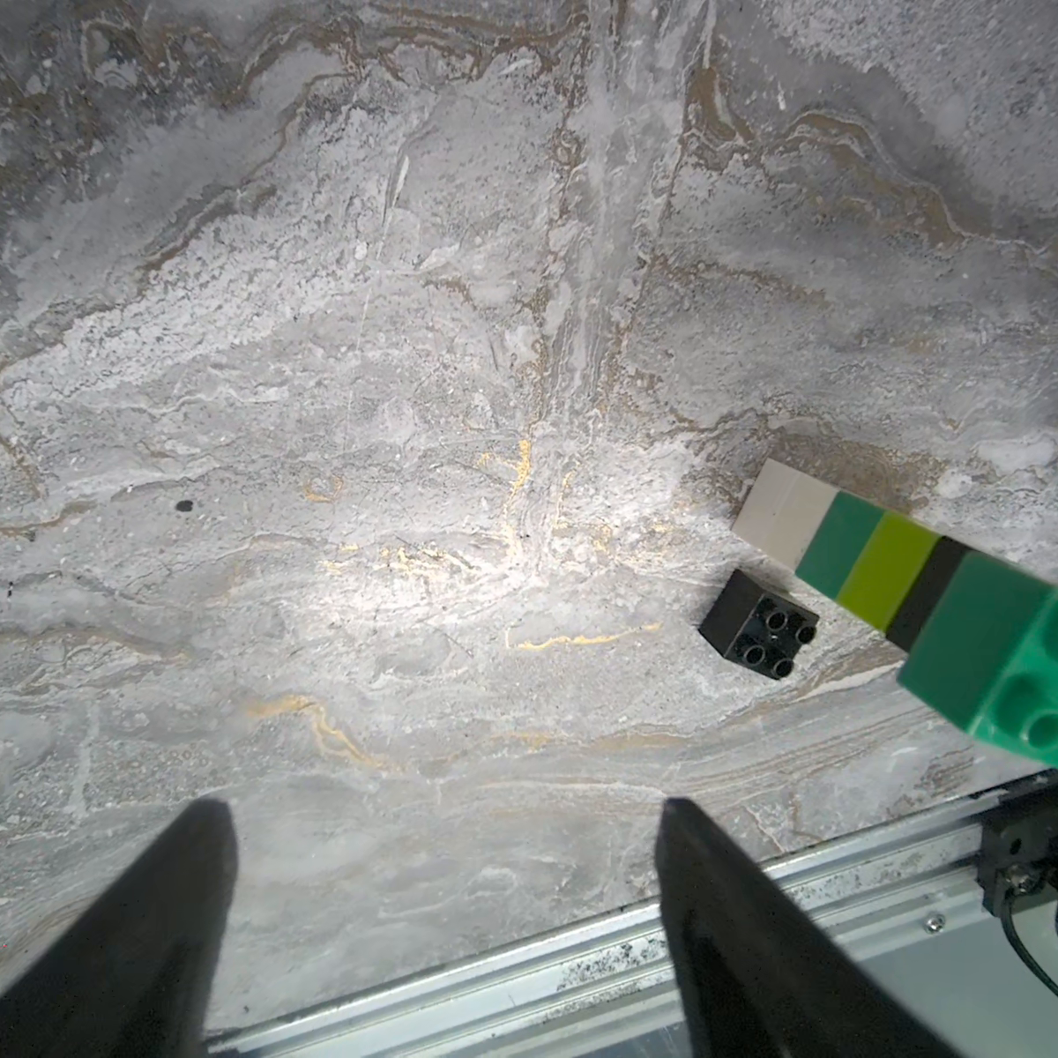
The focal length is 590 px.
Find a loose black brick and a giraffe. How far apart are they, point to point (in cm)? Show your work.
Loose black brick: at (762, 636), depth ≈ 24.3 cm
Giraffe: at (895, 577), depth ≈ 16.5 cm
Gap in the image plane ≈ 3.2 cm
Depth gap = 24.3 - 16.5 = 7.8 cm
Straight-line distance = sqrt(gap in the image plane^2 + depth gap^2) = sqrt(3.2^2 + 7.8^2) = 8.4 cm
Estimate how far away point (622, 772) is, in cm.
28.2
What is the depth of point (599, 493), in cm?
23.4
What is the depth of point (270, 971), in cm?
29.0
